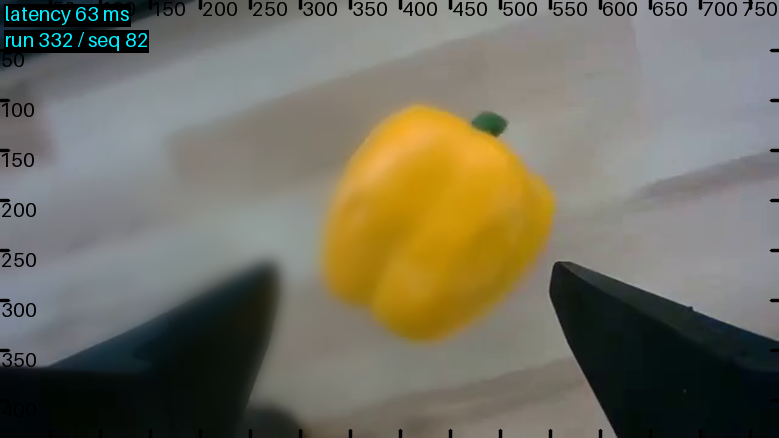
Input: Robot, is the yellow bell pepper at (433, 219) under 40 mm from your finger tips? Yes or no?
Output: Yes.
